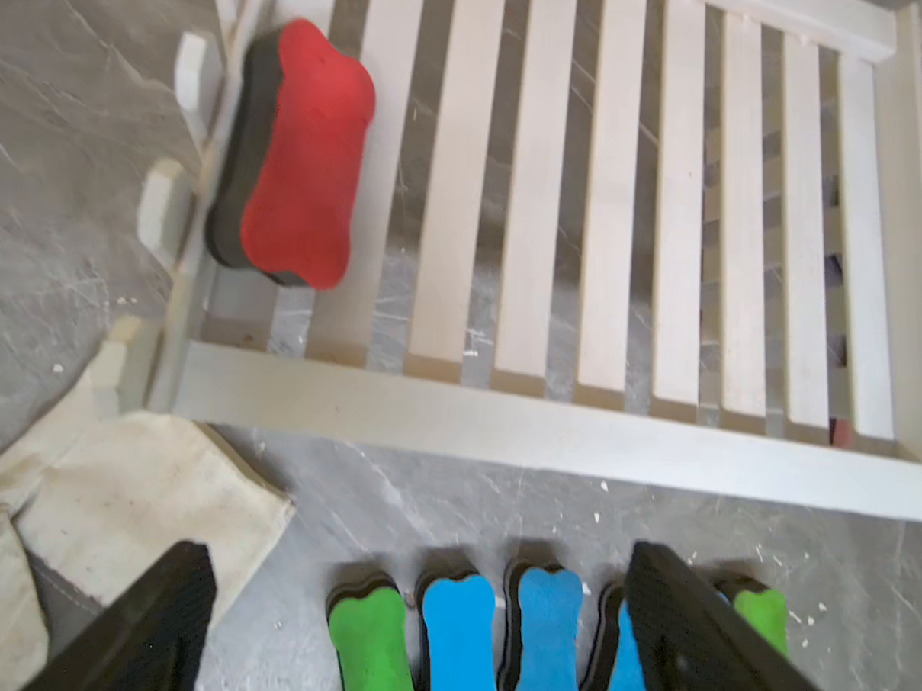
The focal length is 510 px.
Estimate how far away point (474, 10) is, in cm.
19.4
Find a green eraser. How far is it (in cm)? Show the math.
Position in the image: (364, 622)
Opposite edges: (342, 678), (409, 667)
Size in pixels = √((409 - 342)² + (678 - 667)²) = 68 px
Actual size ≈ 3.3 cm
Distance = focal length × actual size / size in pixels = 510 × 3.3 / 68 = 24.8 cm
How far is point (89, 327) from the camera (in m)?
0.264
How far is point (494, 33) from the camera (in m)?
0.195
